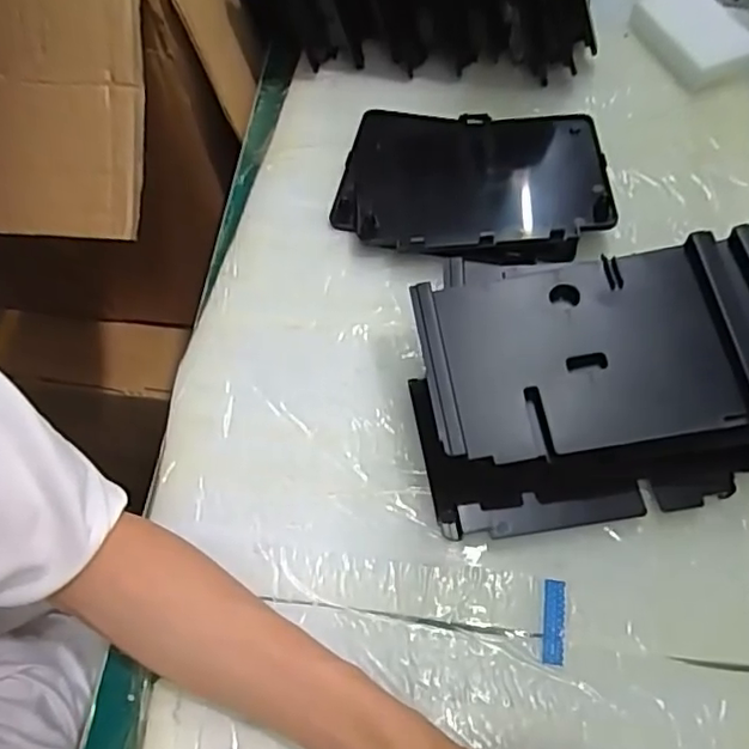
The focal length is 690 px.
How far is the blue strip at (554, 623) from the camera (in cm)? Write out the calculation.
Endpoints: (555, 579), (552, 666)
True size ≈ 5.1 cm
Size in pixels = √((555 - 552)² + (666 - 579)²) = 87 px
Distance = focal length × true size / size in pixels = 690 × 5.1 / 87 = 40.4 cm
